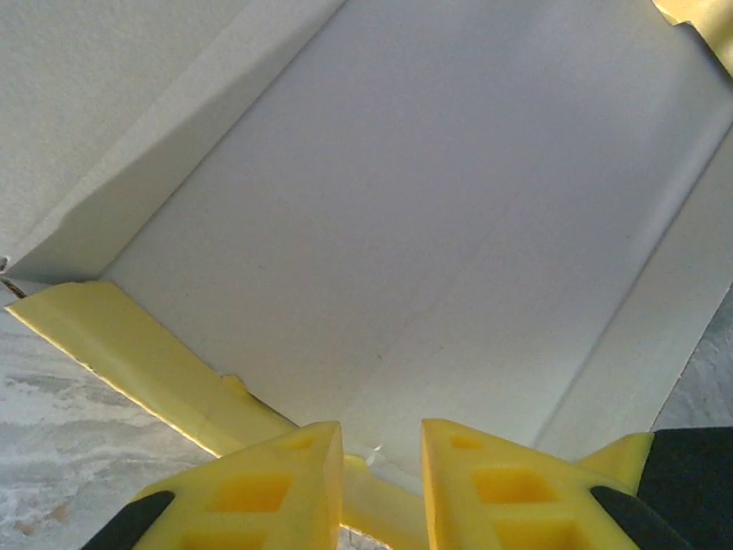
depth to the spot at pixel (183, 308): 11.9 cm
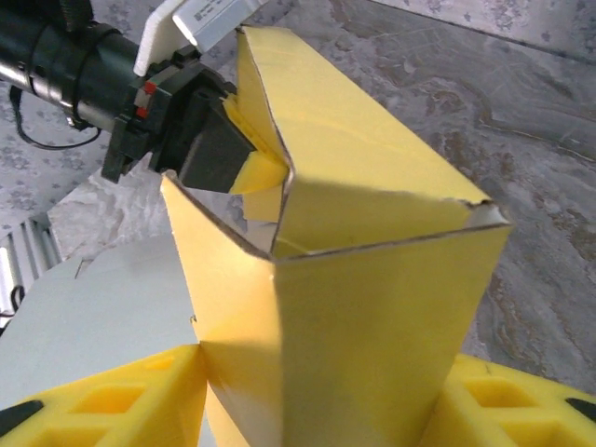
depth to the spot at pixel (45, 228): 68.9 cm
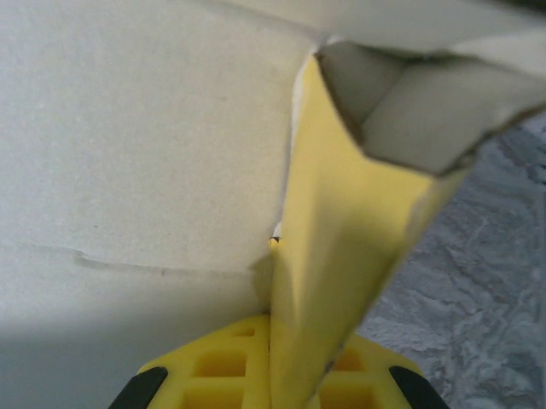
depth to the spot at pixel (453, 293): 36.3 cm
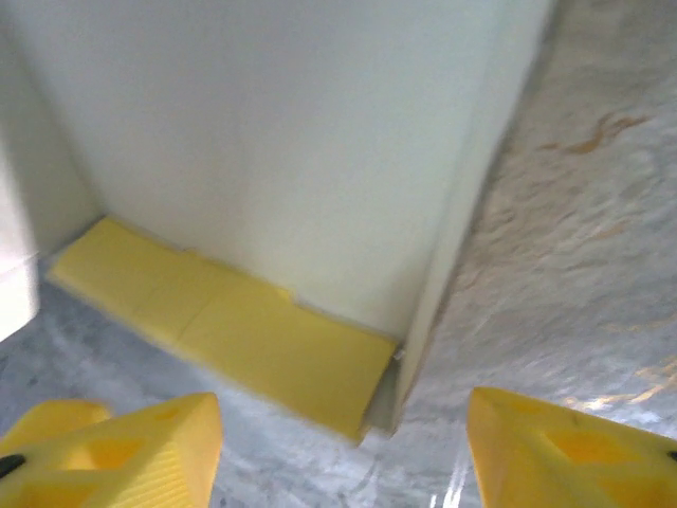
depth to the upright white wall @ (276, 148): 10.6 cm
